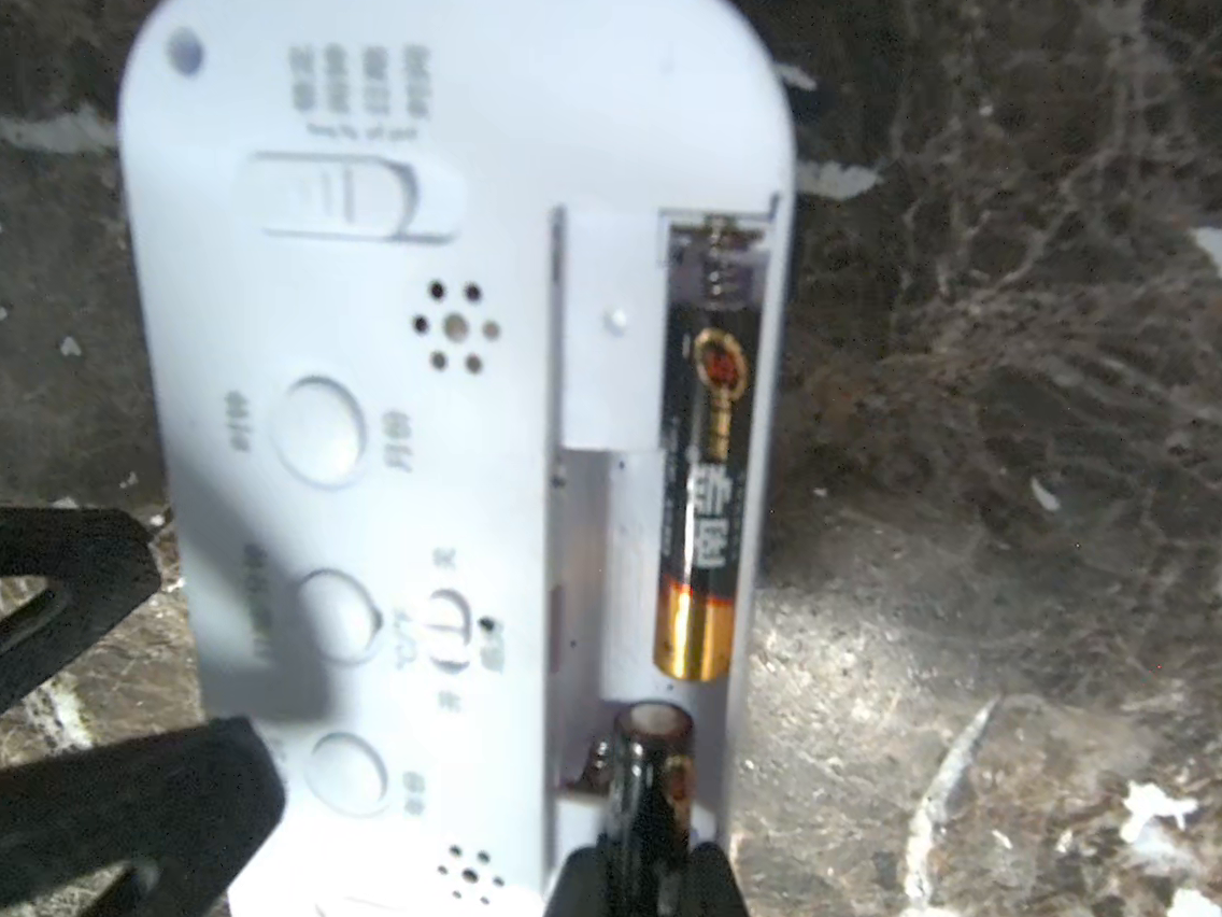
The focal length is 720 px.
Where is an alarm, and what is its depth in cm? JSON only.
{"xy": [398, 302], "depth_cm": 7.9}
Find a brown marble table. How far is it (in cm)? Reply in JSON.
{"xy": [1179, 360], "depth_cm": 10.8}
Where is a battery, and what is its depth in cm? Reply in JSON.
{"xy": [648, 790], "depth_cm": 8.6}
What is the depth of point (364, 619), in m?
0.091
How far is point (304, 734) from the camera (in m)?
0.099
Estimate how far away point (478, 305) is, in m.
0.078
